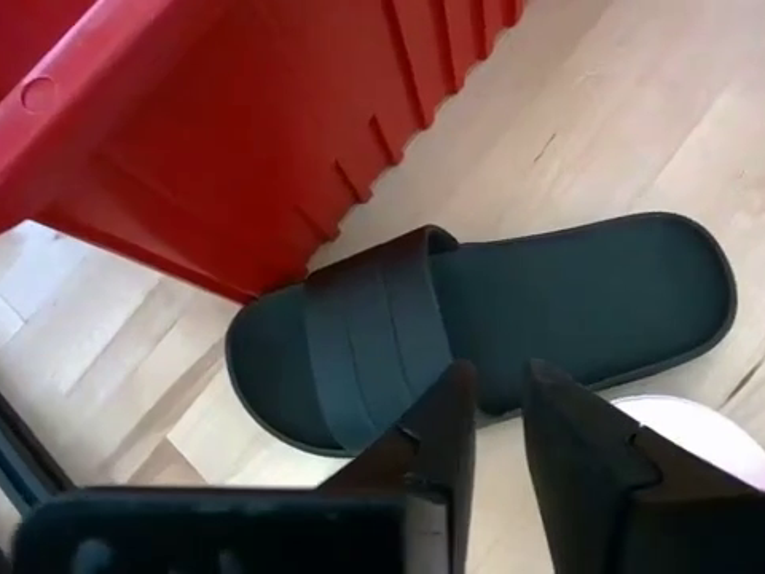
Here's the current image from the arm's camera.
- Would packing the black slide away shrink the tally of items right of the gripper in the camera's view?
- yes
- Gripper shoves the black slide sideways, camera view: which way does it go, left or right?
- right
